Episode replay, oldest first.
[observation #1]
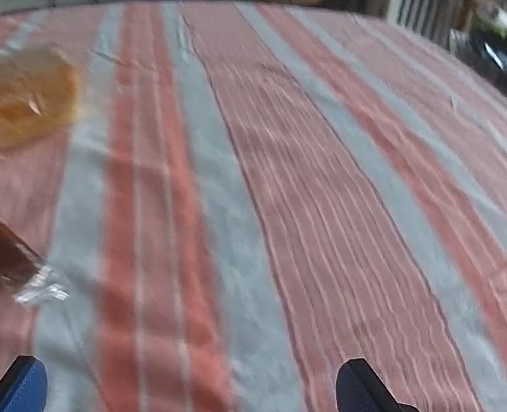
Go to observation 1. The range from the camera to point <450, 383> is 16.5 cm.
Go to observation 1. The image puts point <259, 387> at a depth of 15.3 cm.
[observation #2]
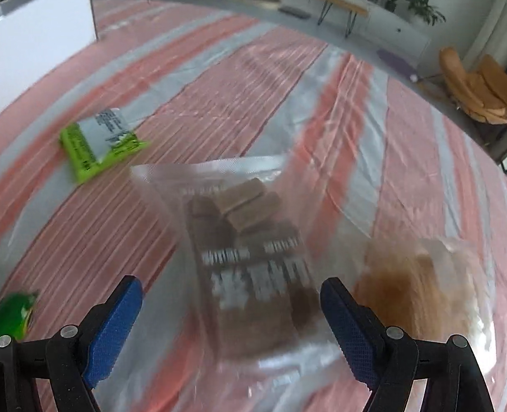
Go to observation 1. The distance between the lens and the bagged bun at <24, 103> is 22.2 cm.
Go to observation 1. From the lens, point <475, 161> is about 33.0 cm away.
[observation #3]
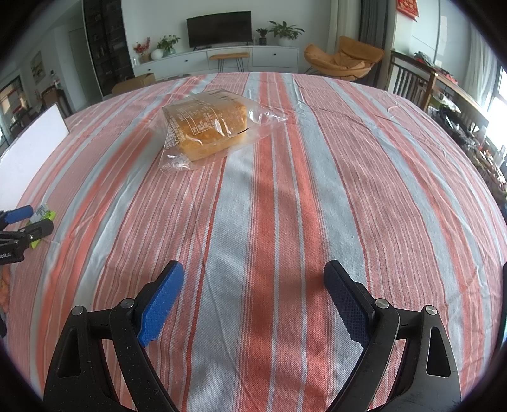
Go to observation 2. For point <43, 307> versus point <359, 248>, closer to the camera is point <43, 307>.
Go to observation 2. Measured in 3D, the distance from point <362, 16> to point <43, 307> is 280.1 cm.
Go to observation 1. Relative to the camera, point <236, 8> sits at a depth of 58.7 cm.
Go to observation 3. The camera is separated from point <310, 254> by 12.8 cm.
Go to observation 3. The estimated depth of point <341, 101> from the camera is 30.7 cm.
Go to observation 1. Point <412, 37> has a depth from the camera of 64.2 cm.
